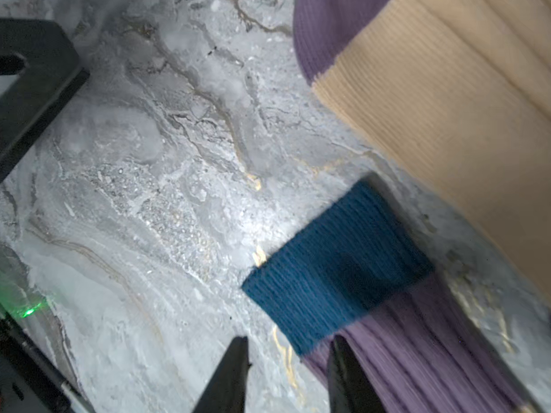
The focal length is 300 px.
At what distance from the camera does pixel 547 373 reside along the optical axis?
4.26 inches

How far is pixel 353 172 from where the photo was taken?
0.125 metres

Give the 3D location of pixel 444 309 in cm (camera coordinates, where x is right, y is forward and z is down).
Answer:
(6.6, 11.7, 3.7)

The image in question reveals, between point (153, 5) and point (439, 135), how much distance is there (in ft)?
0.492

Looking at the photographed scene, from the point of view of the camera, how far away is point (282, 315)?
0.485 ft

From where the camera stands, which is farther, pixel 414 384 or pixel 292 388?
pixel 292 388

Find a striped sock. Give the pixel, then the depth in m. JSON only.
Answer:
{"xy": [421, 341], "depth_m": 0.123}

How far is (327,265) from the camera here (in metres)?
0.135

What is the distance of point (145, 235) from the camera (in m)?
0.182

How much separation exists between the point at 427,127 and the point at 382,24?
41 millimetres

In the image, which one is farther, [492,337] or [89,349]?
[89,349]

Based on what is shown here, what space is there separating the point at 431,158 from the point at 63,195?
0.728 feet

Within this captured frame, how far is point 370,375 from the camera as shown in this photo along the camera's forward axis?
5.36 inches

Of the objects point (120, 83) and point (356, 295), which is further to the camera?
point (120, 83)

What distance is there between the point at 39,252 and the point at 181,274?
0.420 ft

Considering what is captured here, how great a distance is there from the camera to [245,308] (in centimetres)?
16.1

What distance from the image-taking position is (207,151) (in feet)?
0.503

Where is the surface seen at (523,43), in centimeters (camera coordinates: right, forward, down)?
(8.5, 9.4, -5.2)
